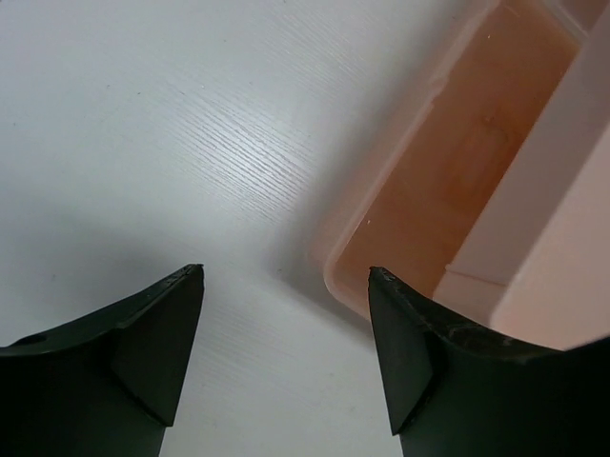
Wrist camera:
Can you tell how much farther the camera is from pixel (355, 241) than from pixel (47, 136) (centimetres)? Leave out the unit. 7.8
Can you measure pixel (355, 241) to pixel (353, 75) (centimetres)? Leave out the unit. 16.3
Please tell me the depth of pixel (353, 75) as seen from the camera. In centimetres, please. Leave out the unit. 36.5
Please tell me the depth of pixel (33, 188) as seen from the camera. In centimetres, please. Leave out the unit. 30.2
Please report the distance between the lens and pixel (321, 427). In centimetres, please. Leave out the unit. 38.8
Estimate the distance from the camera to pixel (234, 194). In centimetres, please. Leave out the unit. 34.5
Need depth of pixel (63, 387) from the camera. In centimetres, please. Leave out the unit. 6.3
